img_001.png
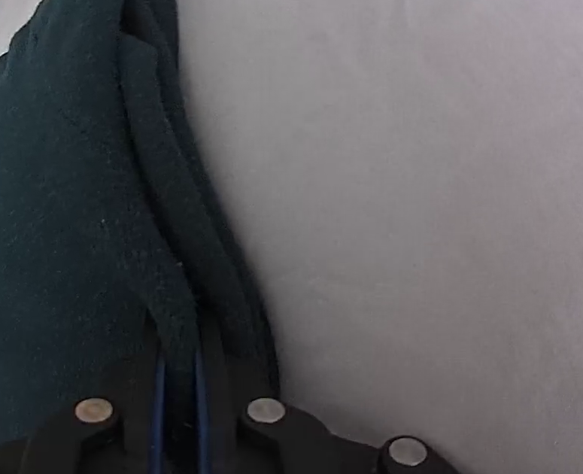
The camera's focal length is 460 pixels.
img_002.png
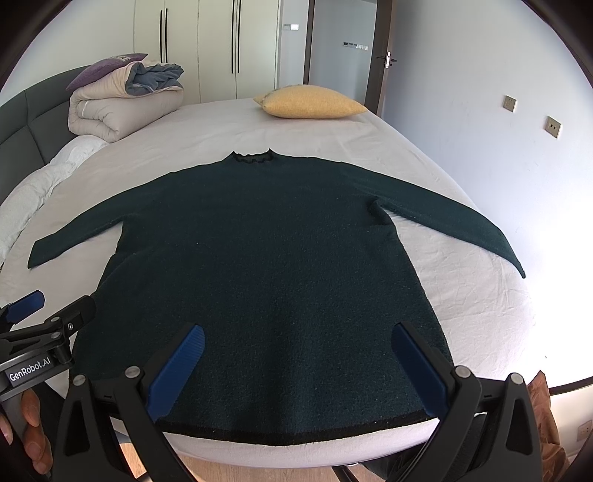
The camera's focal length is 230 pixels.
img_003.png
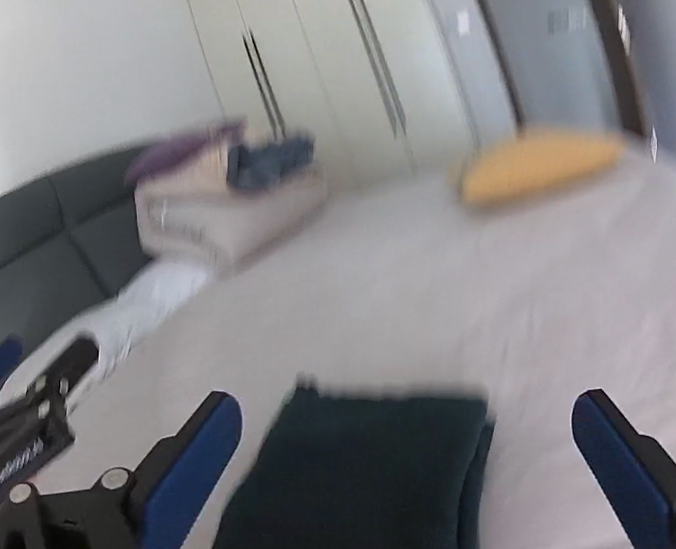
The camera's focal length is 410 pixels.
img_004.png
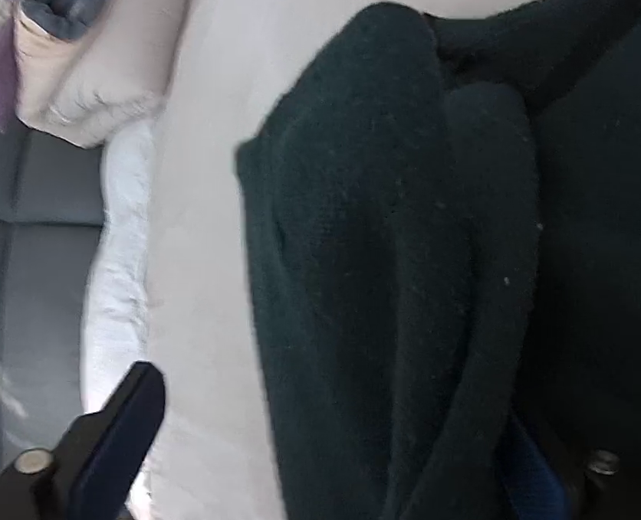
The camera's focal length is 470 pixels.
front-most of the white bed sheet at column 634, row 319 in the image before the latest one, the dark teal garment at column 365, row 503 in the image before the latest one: dark teal garment
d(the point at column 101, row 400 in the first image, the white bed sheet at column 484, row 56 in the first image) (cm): 9.8
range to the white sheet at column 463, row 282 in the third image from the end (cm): 24.9
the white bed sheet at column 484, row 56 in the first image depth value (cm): 8.3
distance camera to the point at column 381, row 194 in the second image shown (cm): 37.2
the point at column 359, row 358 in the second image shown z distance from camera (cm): 18.5
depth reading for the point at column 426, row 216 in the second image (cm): 33.8
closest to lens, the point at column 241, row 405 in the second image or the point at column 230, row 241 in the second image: point at column 241, row 405 in the second image
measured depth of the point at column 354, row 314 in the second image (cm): 21.7
